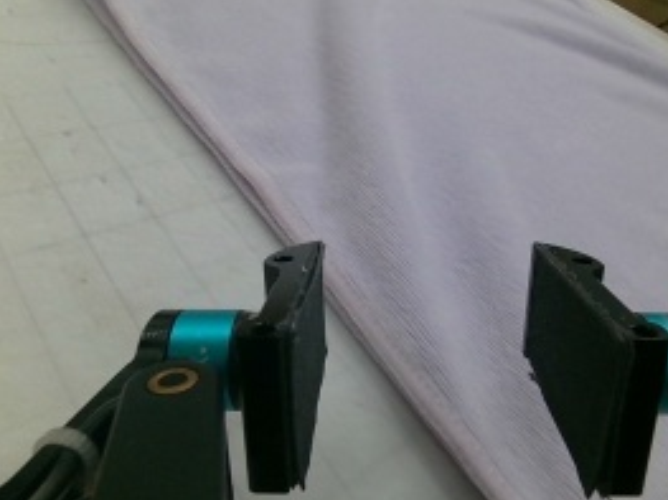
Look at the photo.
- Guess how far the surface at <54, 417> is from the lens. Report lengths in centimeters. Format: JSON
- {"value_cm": 12.2}
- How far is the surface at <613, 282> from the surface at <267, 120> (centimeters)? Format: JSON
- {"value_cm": 14.6}
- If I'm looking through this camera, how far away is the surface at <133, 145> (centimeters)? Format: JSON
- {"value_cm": 19.2}
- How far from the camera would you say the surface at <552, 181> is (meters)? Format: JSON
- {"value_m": 0.238}
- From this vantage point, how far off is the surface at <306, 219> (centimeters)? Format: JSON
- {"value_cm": 18.4}
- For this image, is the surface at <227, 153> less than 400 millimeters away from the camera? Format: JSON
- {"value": true}
